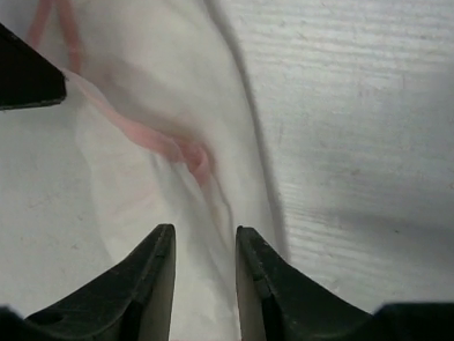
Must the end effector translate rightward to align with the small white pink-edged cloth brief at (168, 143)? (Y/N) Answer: N.
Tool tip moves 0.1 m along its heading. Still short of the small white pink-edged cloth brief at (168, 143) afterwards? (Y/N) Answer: N.
